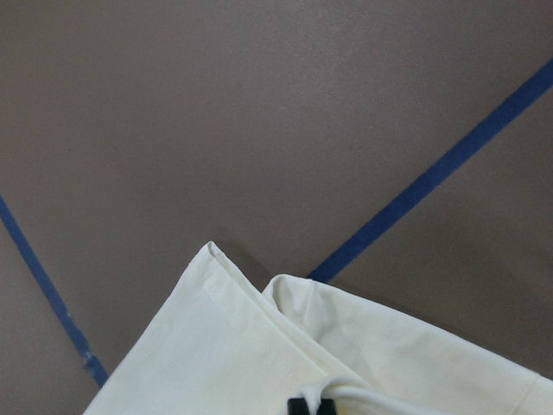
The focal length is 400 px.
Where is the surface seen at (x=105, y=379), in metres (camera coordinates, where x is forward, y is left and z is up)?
(0.260, 0.112, -0.113)

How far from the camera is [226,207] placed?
0.246m

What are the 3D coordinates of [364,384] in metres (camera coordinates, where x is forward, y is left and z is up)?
(0.194, -0.042, -0.086)

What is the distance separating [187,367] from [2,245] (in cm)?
18.2

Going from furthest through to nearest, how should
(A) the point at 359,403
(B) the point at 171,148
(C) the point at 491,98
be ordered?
(B) the point at 171,148 > (C) the point at 491,98 > (A) the point at 359,403

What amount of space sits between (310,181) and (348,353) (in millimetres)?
95

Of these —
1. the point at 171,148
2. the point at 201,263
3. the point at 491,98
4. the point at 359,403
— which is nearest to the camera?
the point at 359,403

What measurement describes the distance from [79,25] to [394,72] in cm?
23.9

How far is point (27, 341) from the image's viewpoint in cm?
28.4

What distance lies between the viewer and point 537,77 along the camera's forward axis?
0.654ft

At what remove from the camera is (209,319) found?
0.234 metres

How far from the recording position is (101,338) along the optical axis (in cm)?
26.4

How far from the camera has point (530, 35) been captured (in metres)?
0.202

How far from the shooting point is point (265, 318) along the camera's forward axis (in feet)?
0.721

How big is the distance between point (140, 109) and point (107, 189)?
6.0 cm

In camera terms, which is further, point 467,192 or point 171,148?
point 171,148

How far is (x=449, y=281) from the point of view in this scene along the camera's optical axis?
0.201m

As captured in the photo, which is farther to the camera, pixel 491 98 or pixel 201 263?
pixel 201 263

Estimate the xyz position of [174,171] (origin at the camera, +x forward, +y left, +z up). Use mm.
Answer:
(261, 67, 23)

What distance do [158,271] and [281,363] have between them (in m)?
0.098

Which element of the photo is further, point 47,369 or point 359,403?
point 47,369

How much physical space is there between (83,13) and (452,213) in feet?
0.977

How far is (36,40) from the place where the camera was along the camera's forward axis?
1.035ft
